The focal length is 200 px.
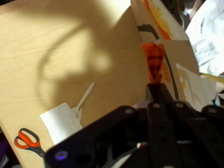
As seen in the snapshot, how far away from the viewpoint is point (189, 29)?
0.326m

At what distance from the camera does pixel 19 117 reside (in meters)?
0.662

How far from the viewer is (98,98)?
61.8 cm

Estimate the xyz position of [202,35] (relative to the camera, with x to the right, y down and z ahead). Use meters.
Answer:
(0.150, -0.079, 0.323)

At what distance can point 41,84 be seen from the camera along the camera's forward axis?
0.619m

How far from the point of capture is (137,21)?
504 mm

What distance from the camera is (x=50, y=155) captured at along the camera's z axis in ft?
0.286

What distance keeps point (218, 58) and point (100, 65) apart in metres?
0.335

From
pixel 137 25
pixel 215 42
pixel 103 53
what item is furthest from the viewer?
pixel 103 53

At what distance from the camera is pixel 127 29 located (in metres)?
0.541

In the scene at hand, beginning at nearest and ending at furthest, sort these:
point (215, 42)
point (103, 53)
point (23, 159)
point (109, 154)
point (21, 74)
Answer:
point (109, 154) < point (215, 42) < point (103, 53) < point (21, 74) < point (23, 159)

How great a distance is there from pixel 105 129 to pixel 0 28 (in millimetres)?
586

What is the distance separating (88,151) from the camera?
0.296 ft

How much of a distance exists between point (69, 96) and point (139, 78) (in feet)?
0.718

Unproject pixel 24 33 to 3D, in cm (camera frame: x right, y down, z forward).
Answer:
(-24.5, -14.1, 57.1)

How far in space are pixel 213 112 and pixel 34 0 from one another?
0.552m

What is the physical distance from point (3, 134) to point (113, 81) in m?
1.176

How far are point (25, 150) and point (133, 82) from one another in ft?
1.432

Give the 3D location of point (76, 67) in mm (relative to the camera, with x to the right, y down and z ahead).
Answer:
(-104, -48, 591)

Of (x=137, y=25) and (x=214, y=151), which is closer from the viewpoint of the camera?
(x=214, y=151)

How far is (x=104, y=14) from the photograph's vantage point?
533 mm

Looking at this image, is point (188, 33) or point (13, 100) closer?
point (188, 33)

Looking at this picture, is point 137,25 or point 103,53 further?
point 103,53
